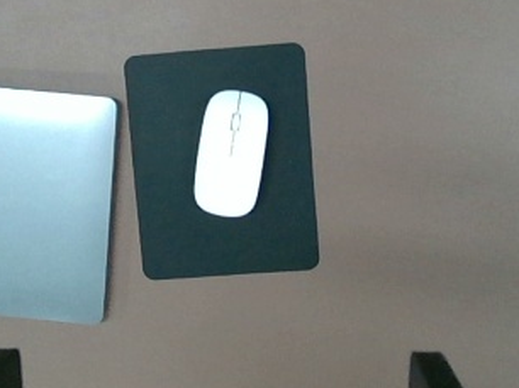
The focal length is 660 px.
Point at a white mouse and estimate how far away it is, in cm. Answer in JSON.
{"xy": [238, 114], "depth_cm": 58.4}
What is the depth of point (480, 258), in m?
0.607
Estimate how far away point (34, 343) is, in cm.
61.9
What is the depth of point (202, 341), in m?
0.617
